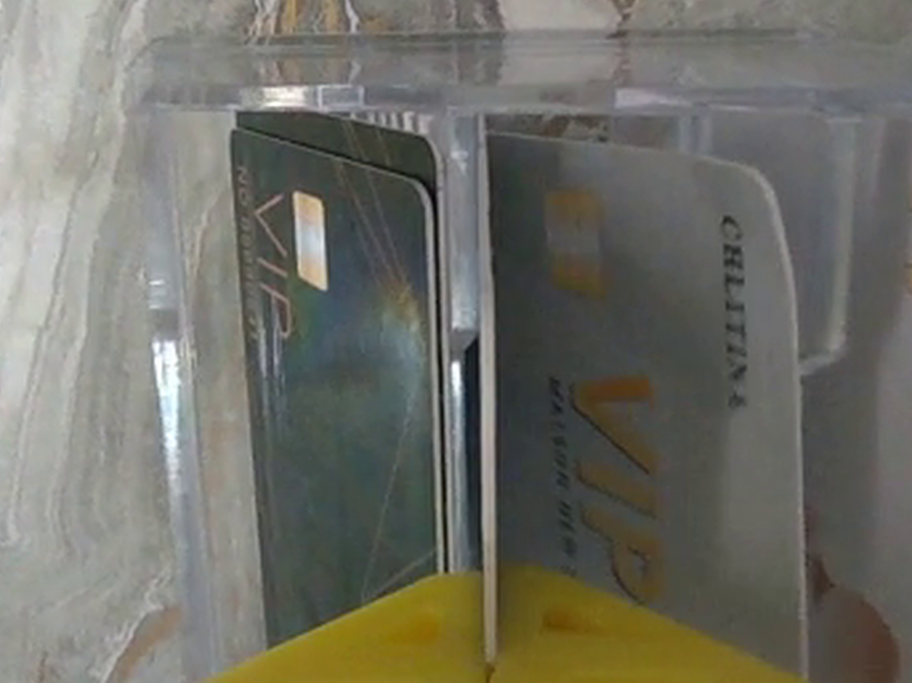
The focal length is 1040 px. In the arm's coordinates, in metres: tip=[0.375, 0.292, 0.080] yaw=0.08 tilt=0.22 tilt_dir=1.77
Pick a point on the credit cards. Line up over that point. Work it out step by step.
Credit cards: pixel (644, 471)
Going straight down, the gripper lands at: (478, 350)
Error right in the image: about 0.017 m
Error up in the image: about 0.006 m, ignoring height (the point only appears below the landing spot because of the viewpoint)
Image right, in the arm's axes = (cos(yaw), sin(yaw)) = (cos(0.08), sin(0.08)) = (0.997, 0.080)
Image up, in the arm's axes = (-sin(yaw), cos(yaw)) = (-0.080, 0.997)
Move = error right * image right + error up * image up = 0.017 * (0.997, 0.080) + 0.006 * (-0.080, 0.997) = (0.016, 0.007) m
New position = tip + move = (0.375, 0.292) + (0.016, 0.007) = (0.391, 0.299) m
Distance to move = sqrt(0.016^2 + 0.007^2) = 0.017 m
Already lined up (within 0.02 m)? 0.017 < 0.02, so yes
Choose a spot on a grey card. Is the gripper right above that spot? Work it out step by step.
Grey card: pixel (671, 285)
Going straight down, the gripper lands at: (478, 350)
Error right in the image: about 0.019 m
Error up in the image: about 0.026 m
Image right, in the arm's axes = (cos(yaw), sin(yaw)) = (cos(0.08), sin(0.08)) = (0.997, 0.080)
Image up, in the arm's axes = (-sin(yaw), cos(yaw)) = (-0.080, 0.997)
Move = error right * image right + error up * image up = 0.019 * (0.997, 0.080) + 0.026 * (-0.080, 0.997) = (0.017, 0.027) m
New position = tip + move = (0.375, 0.292) + (0.017, 0.027) = (0.392, 0.319) m
Distance to move = sqrt(0.017^2 + 0.027^2) = 0.032 m
Lined up (within 0.02 m)? 0.032 >= 0.02, so no
